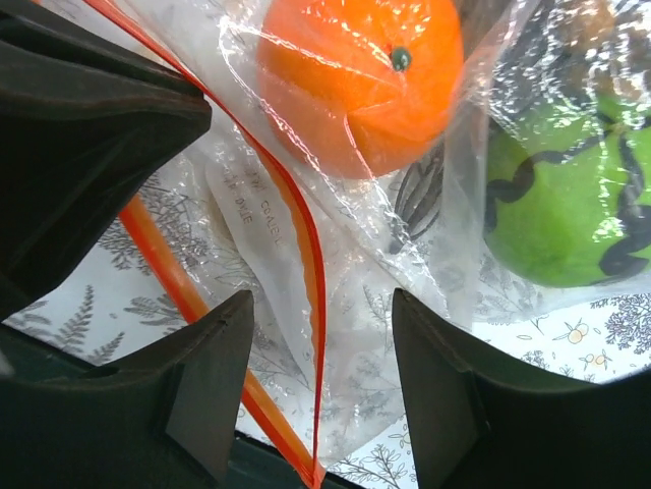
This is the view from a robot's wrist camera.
After trading the spots of the orange fruit at x=358, y=75 and the green ball, which way would the orange fruit at x=358, y=75 have moved in the picture, left or right?
Answer:
right
To push the green ball closer to the orange fruit at x=358, y=75, which way in the camera image should the gripper shove it, right or left?
Answer:
left
If you rotated this photo by 180 degrees, would the orange fruit at x=358, y=75 be the higher of the two, compared with the green ball?
Answer:
no
